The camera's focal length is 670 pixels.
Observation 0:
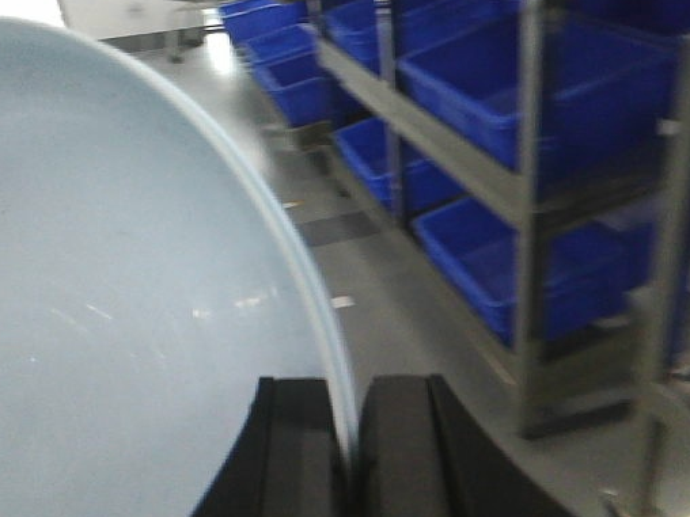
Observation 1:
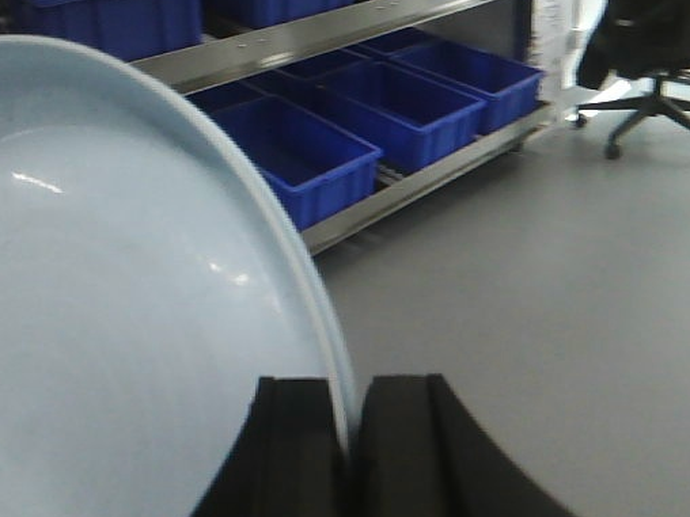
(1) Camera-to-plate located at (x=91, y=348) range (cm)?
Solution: 17.1 centimeters
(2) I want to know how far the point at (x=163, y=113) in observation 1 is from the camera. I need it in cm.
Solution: 15.7 centimeters
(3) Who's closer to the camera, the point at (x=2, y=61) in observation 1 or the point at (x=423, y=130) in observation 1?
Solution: the point at (x=2, y=61) in observation 1
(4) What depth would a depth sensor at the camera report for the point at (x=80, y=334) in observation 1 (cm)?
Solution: 17.2 centimeters
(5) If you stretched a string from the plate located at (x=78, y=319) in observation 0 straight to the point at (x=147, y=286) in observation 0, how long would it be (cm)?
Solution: 1.9 centimeters
